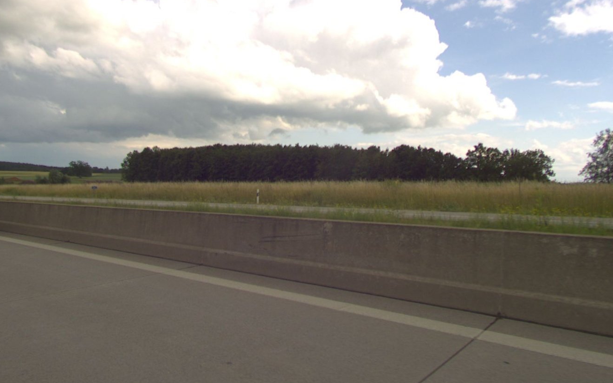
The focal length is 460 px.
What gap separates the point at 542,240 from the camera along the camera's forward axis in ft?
16.5

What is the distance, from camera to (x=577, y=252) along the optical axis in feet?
15.9

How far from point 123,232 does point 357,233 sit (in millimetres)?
5699

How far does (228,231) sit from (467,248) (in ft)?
12.9

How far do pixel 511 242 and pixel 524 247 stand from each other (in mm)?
134

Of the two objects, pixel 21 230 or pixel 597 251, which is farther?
pixel 21 230

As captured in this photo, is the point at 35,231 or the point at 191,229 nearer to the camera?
the point at 191,229

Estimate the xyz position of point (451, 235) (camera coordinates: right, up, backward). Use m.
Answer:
(1.69, -0.49, -5.61)

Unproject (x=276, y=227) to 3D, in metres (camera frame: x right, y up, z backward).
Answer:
(-0.47, -0.55, -7.19)

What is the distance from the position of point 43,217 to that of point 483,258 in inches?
450

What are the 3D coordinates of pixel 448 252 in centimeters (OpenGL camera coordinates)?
(165, -70, -558)

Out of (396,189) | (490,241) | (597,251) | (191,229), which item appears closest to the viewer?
(597,251)

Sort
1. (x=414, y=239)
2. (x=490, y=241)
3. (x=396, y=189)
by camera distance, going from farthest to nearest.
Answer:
(x=396, y=189) > (x=414, y=239) > (x=490, y=241)

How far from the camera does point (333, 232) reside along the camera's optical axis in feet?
21.5

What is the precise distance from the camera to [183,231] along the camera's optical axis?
8505mm

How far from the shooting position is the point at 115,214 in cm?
1003

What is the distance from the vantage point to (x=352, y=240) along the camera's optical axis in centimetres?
640

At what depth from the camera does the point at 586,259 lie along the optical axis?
15.7ft

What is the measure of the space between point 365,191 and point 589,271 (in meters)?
28.4

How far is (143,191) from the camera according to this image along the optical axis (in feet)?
151

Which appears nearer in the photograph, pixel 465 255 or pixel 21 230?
pixel 465 255

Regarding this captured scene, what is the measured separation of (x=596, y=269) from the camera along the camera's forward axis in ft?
15.5

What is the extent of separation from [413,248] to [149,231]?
5.61 m
